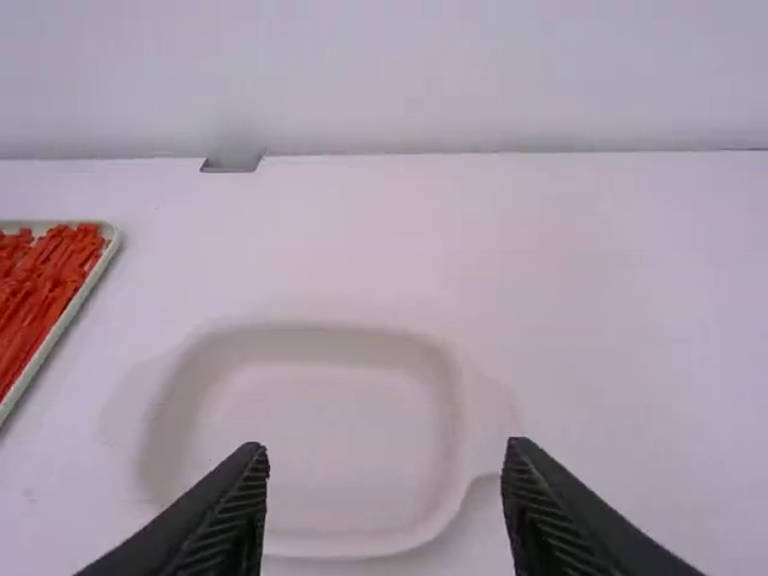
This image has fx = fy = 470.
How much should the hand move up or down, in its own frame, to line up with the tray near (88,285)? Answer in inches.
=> 3.6 in down
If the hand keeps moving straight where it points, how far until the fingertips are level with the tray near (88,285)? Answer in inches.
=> 11.2 in
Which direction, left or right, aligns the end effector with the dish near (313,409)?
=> left
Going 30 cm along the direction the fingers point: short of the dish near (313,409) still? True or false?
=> false
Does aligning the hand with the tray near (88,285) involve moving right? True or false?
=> false
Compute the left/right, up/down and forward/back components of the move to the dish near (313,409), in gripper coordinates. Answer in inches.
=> 1.9 in left; 5.2 in down; 6.9 in forward
